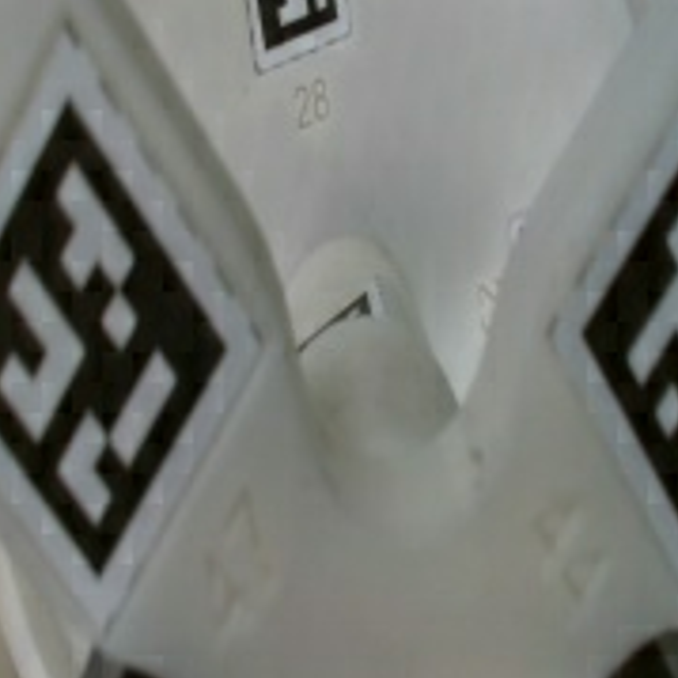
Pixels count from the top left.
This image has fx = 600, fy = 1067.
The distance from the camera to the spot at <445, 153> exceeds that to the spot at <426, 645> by 10.2 cm.
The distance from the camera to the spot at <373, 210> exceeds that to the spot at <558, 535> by 10.6 cm.
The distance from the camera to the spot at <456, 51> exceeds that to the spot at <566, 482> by 10.3 cm.
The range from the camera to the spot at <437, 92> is 16.5 cm.
